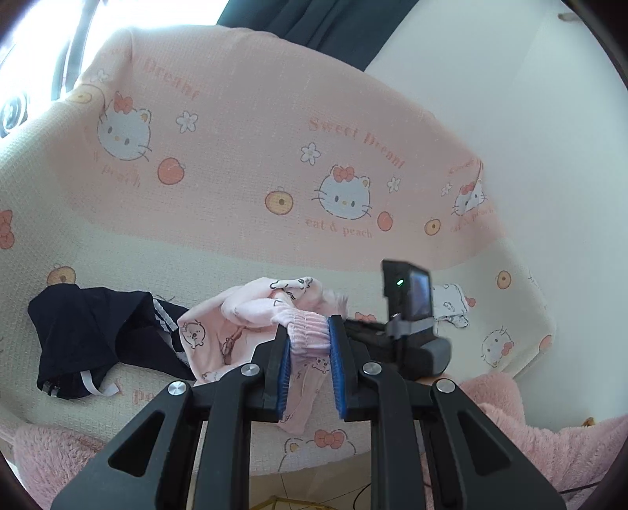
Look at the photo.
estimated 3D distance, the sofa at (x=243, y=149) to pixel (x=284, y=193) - 5.8 inches
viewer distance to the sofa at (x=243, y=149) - 19.3 inches
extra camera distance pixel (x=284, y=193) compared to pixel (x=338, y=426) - 10.9 inches
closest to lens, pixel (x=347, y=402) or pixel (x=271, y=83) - Pixel (x=347, y=402)
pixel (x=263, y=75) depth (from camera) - 16.3 inches
